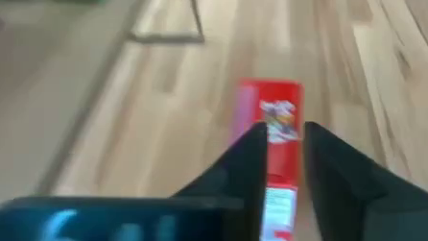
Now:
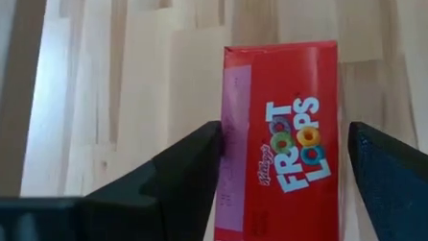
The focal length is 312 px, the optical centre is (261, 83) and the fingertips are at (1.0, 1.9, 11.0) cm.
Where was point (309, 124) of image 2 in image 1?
[285, 113]
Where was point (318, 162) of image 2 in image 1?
[288, 131]
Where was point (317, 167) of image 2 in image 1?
[288, 133]
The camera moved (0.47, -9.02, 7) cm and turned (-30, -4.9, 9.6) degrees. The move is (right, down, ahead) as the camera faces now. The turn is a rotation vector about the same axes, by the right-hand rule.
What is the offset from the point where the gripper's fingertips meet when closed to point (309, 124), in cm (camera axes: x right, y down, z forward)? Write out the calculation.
Same point in image 1: (285, 113)
Lens distortion: small
With the camera's turn undone = (285, 113) rotated by (30, 4.9, -9.6) degrees = (307, -67)
Disparity in y = -67 - 124 = -191 px
Pixels from centre = -67 - 83 = -150 px
Depth = (focal length * move down - pixels from centre * move ahead) / disparity = (312 * (-9.02) - (-150) * 7) / (-191) = (-2814.24 - (-1050)) / (-191) = -1764.24 / (-191) = 9.2 cm
Right of the camera = (x - centre x) * depth / focal length = (309 - 261) * 9.2 / 312 = 1.4 cm
Down from the camera = (y - centre y) * depth / focal length = (124 - 83) * 9.2 / 312 = 1.2 cm
From the fingertips = (right, down, depth) - fingertips = (1.4, 1.2, 9.2) - (1.0, 1.9, 11.0) = (0.4, -0.7, -1.8) cm
Between the fingers? maybe
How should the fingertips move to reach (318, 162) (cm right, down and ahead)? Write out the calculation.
Same point in image 1: (288, 131)
Lens distortion: small
With the camera's turn undone = (288, 131) rotated by (30, 4.9, -9.6) degrees = (312, -46)
Disparity in y = -46 - 162 = -208 px
Pixels from centre = -46 - 83 = -129 px
Depth = (focal length * move down - pixels from centre * move ahead) / disparity = (312 * (-9.02) - (-129) * 7) / (-208) = (-2814.24 - (-903)) / (-208) = -1911.24 / (-208) = 9.2 cm
Right of the camera = (x - centre x) * depth / focal length = (318 - 261) * 9.2 / 312 = 1.7 cm
Down from the camera = (y - centre y) * depth / focal length = (162 - 83) * 9.2 / 312 = 2.3 cm
From the fingertips = (right, down, depth) - fingertips = (1.7, 2.3, 9.2) - (1.0, 1.9, 11.0) = (0.7, 0.4, -1.8) cm
Between the fingers? yes
